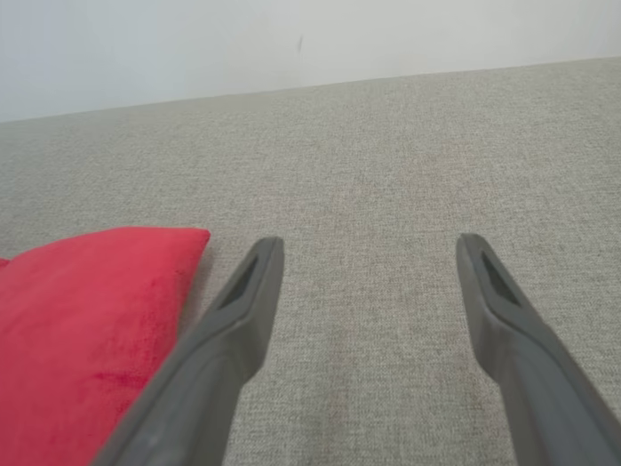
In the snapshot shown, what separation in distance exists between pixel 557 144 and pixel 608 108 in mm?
71

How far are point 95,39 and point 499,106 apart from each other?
1.792ft

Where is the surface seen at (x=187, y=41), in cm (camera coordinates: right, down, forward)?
(-15.8, -25.0, 59.9)

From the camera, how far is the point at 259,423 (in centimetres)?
16.0

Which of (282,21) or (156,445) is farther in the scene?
(282,21)

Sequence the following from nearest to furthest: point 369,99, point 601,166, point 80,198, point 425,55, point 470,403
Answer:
1. point 470,403
2. point 601,166
3. point 80,198
4. point 369,99
5. point 425,55

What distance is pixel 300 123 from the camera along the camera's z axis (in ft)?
1.101

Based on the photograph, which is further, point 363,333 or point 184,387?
point 363,333

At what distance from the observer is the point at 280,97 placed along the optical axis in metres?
0.399

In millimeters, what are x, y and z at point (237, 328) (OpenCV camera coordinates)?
(-13, 18, 85)

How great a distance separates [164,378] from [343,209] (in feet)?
0.558

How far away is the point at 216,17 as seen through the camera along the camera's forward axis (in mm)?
574

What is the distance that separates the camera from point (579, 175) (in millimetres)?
219

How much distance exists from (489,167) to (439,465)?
16.8 centimetres

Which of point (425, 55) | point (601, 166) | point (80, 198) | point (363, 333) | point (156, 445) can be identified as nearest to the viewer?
point (156, 445)

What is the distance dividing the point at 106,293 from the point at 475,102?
273mm

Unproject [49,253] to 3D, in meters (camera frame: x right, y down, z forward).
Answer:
(-0.119, 0.009, 0.221)

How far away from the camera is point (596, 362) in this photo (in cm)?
14.4

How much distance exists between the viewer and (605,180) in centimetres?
21.2

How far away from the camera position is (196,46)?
601 mm

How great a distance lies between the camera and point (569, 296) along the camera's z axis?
16.5 cm

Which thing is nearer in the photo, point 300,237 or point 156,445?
point 156,445

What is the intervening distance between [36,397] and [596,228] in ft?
0.764
